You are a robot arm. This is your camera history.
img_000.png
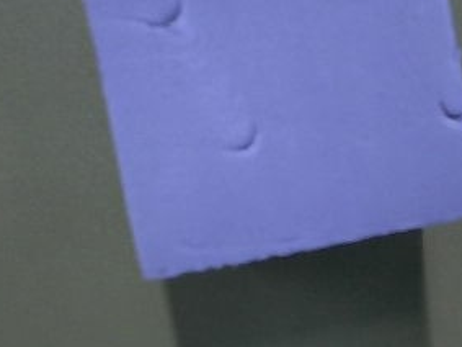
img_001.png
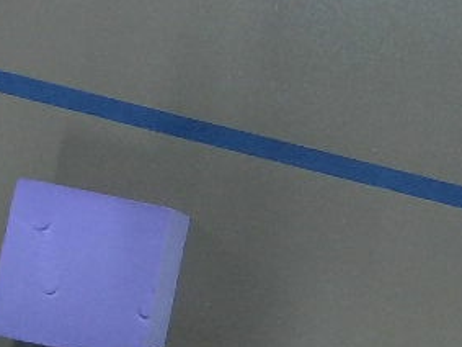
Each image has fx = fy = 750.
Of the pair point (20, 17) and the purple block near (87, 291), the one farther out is point (20, 17).
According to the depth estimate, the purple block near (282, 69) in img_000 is 128 millimeters from the camera.
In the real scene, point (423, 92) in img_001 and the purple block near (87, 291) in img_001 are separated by 178 millimeters, point to point.
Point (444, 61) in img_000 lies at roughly 127 millimeters from the camera.
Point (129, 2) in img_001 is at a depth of 364 millimeters.
